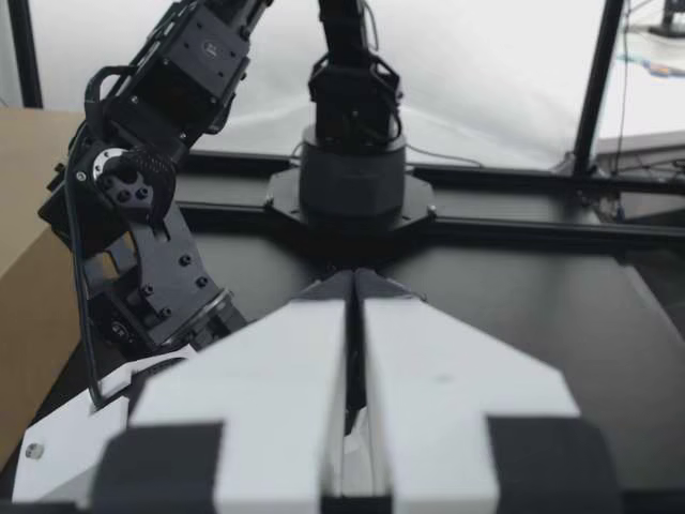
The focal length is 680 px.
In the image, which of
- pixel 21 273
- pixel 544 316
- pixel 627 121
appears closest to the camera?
pixel 21 273

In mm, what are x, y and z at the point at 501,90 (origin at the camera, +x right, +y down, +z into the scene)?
(194, -230, 962)

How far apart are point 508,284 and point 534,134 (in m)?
0.354

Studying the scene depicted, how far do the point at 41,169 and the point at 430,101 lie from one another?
58.5 cm

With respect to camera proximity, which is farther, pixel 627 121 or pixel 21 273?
pixel 627 121

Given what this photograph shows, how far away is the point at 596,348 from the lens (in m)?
0.611

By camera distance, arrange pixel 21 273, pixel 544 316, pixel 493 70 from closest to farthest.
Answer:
1. pixel 21 273
2. pixel 544 316
3. pixel 493 70

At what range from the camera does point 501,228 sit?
0.782 metres

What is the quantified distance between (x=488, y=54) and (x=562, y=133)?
5.96 inches

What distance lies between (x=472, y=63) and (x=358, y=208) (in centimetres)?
33.7

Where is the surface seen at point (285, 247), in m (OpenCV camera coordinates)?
(-0.085, -0.006, 0.742)

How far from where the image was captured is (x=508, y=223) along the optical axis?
0.787 m

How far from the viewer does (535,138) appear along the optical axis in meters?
0.976

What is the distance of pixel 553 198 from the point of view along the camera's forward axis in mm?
890

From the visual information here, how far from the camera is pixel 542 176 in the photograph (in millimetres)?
917

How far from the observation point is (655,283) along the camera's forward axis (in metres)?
0.717

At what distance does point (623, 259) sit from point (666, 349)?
16.4 centimetres

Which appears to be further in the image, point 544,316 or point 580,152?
point 580,152

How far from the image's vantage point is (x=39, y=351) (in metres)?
0.500

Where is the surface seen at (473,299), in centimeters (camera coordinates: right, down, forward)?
(10.8, 4.5, 67.0)

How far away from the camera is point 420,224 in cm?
76.8

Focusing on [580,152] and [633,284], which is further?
[580,152]

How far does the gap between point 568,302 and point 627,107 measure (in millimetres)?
682
